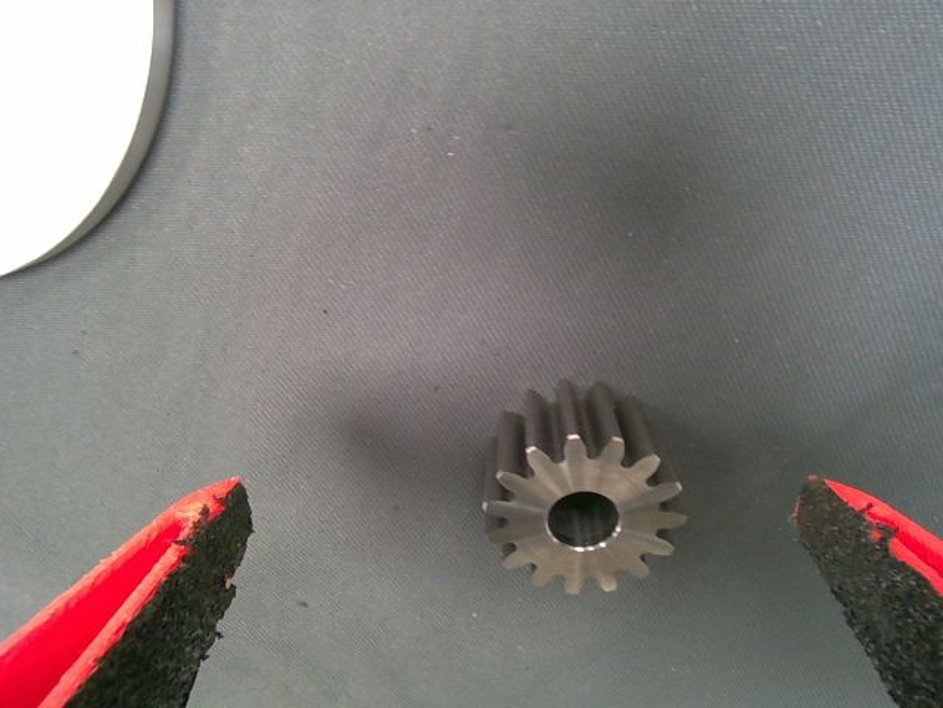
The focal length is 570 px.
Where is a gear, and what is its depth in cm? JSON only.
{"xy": [578, 515], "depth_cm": 12.6}
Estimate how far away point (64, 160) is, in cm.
11.0
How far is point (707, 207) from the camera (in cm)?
11.5
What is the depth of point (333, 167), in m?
0.116
